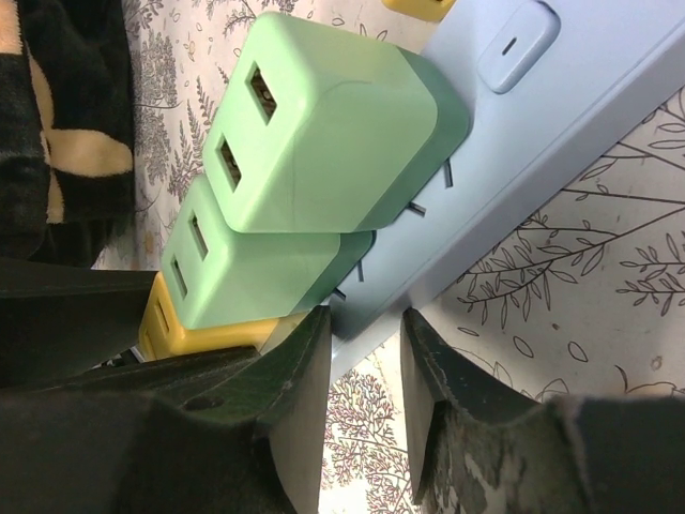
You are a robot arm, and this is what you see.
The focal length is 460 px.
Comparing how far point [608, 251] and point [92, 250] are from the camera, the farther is point [92, 250].
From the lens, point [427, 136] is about 4 inches away.
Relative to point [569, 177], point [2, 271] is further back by 1 inch.
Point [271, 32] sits 3 inches from the camera.
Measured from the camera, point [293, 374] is 4 inches away.
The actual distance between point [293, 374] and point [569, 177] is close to 3 inches.
